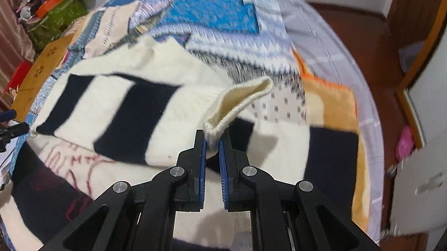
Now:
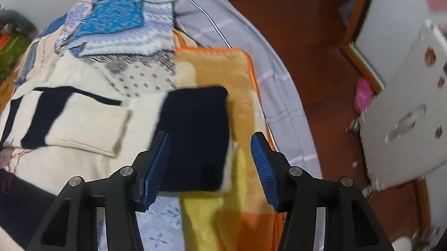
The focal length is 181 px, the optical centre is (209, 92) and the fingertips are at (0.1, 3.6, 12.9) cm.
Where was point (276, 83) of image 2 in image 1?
[373, 130]
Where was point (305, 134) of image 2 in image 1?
[381, 178]
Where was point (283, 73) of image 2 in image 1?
[375, 120]
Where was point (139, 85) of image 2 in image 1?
[268, 107]
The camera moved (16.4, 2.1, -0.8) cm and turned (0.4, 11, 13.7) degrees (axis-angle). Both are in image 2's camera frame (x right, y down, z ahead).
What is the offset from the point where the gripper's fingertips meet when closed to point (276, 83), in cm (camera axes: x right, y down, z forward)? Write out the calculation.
Same point in image 1: (373, 130)
Lens distortion: too large to triangulate
Estimated depth ≈ 31.4 cm
Right of the camera ≈ 12.2 cm
Down from the camera ≈ -1.6 cm
From the fingertips = (right, down, depth) − fingertips = (12.2, -1.6, 31.4) − (0.1, 3.6, 12.9) = (12.1, -5.2, 18.5) cm
Would the fingertips close on that exact spot? no
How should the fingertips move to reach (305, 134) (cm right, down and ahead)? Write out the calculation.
Same point in image 1: (381, 178)
Lens distortion: too large to triangulate
Estimated depth ≈ 27.6 cm
Right of the camera ≈ 16.6 cm
Down from the camera ≈ 7.1 cm
From the fingertips = (right, down, depth) − fingertips = (16.6, 7.1, 27.6) − (0.1, 3.6, 12.9) = (16.5, 3.5, 14.7) cm
Would the fingertips close on that exact spot? no
